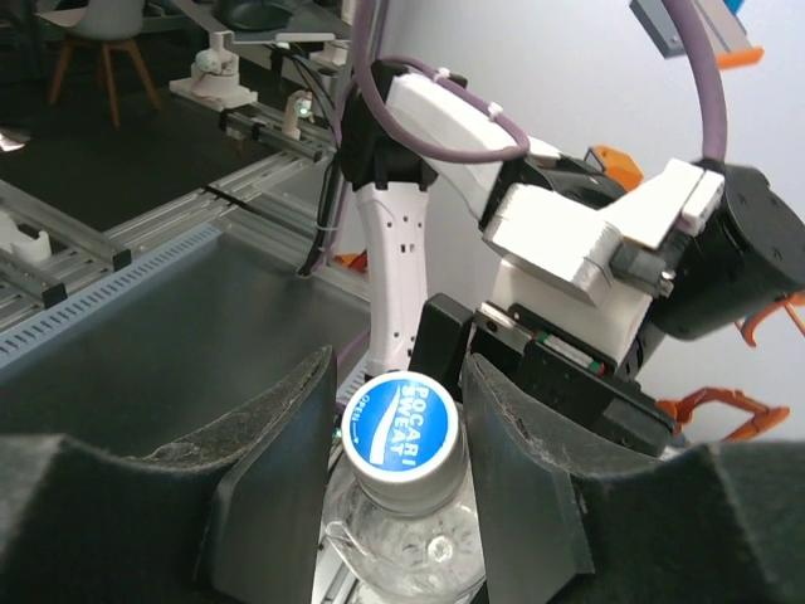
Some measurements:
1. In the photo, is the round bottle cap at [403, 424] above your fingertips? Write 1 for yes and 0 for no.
0
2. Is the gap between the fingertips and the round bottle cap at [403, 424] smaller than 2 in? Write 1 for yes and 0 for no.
1
